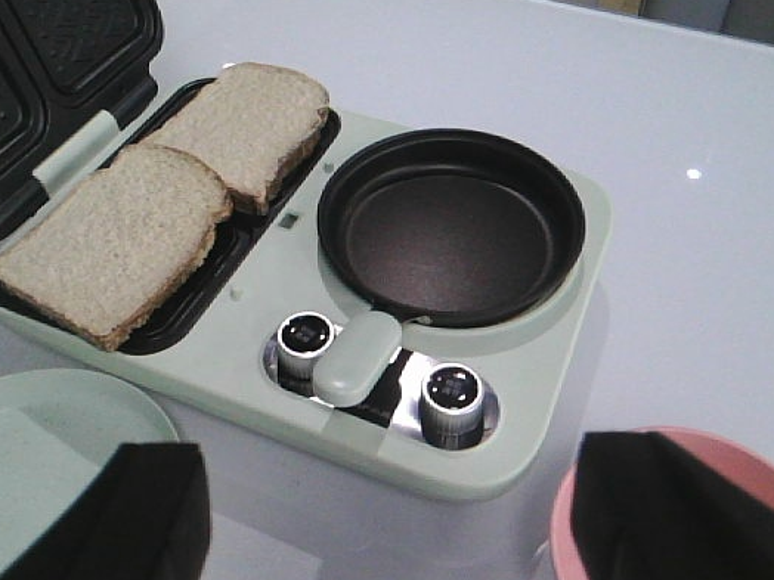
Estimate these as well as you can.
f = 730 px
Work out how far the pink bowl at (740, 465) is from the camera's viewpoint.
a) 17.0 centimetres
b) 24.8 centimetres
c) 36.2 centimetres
c
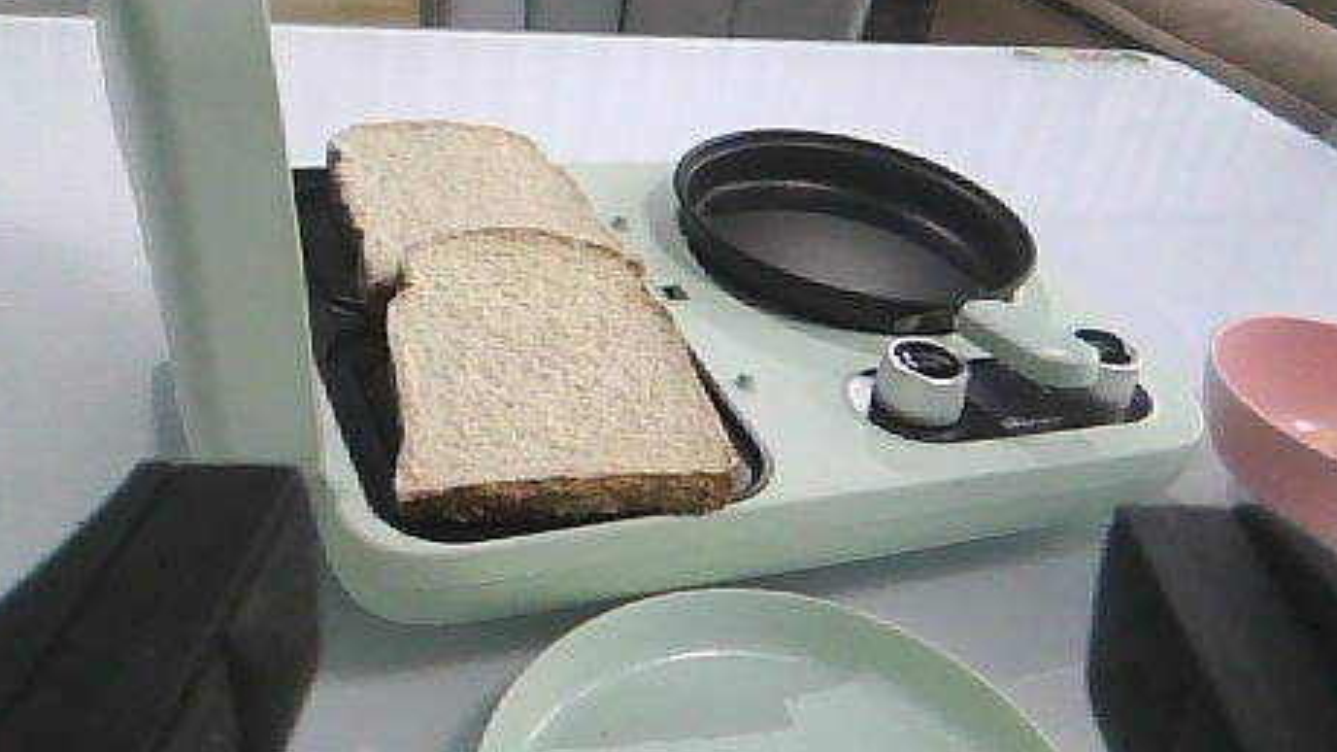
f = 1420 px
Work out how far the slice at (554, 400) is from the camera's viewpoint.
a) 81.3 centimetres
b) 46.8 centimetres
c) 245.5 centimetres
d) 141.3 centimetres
b
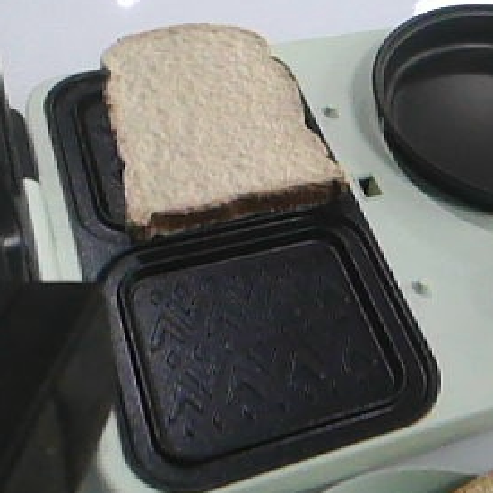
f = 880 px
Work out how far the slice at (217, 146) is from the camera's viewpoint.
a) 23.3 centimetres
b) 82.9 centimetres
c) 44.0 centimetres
c
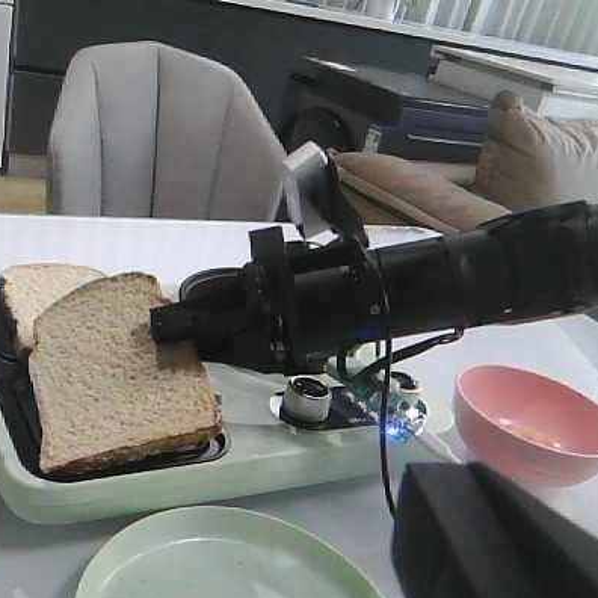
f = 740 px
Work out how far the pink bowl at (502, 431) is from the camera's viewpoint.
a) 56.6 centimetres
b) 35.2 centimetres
a
